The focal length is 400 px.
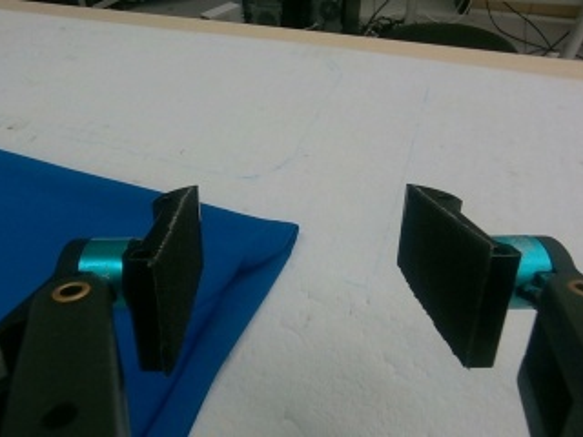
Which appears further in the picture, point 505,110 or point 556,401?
point 505,110

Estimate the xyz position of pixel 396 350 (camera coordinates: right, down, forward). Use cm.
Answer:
(4.4, 5.6, 17.2)

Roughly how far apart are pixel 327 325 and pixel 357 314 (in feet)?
0.051

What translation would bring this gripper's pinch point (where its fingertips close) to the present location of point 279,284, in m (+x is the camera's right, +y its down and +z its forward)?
(-0.006, 0.026, 0.083)

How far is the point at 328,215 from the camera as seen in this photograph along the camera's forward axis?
228mm

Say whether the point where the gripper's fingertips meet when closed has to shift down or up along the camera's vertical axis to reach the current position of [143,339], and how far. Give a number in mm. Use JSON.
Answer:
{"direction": "down", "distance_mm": 18}

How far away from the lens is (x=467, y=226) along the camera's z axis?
0.276ft

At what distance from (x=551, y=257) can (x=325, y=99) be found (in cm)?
25.4

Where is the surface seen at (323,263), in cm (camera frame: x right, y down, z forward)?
(1.6, 2.3, 20.5)

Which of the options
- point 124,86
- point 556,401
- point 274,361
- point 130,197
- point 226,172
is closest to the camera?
point 556,401

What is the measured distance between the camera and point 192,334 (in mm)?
173

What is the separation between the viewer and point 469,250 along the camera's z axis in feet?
0.269

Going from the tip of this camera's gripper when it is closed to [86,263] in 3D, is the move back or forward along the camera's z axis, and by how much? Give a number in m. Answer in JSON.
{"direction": "back", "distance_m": 0.036}

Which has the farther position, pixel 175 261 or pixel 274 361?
pixel 274 361

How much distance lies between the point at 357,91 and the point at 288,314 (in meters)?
0.208

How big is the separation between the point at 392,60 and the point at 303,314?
26.5 cm

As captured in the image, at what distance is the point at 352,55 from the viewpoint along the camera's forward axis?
0.366 metres

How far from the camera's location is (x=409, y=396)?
6.27 inches

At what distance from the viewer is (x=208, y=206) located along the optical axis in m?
0.229

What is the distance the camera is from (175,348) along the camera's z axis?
82 mm

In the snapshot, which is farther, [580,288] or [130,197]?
[130,197]

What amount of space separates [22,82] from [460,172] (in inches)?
15.23

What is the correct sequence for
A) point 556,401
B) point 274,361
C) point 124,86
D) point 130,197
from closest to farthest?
point 556,401
point 274,361
point 130,197
point 124,86

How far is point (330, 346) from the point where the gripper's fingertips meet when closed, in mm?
80

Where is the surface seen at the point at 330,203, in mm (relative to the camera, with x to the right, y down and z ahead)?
(22, -9, 234)

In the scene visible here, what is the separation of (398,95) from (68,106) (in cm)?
27.2

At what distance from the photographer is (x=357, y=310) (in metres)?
0.186
